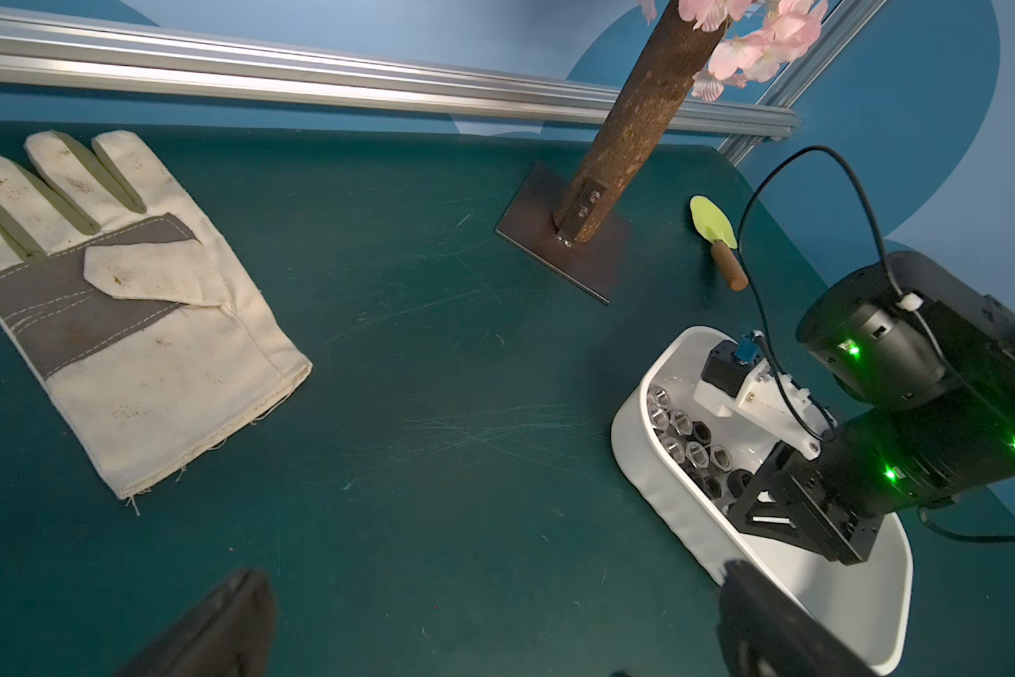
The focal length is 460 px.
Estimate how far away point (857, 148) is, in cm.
64.6
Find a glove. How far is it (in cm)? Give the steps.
Position in the image: (120, 294)
Endpoints: (33, 174), (220, 440)
Span in the image = √((220 − 33)² + (440 − 174)²) = 325 px
Actual span ≈ 22.1 cm
Depth = focal length × actual span ÷ span in the image = 460 × 22.1 ÷ 325 = 31.3 cm
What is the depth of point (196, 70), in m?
0.332
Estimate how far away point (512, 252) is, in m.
0.450
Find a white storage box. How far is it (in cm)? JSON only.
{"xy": [857, 599], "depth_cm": 36.5}
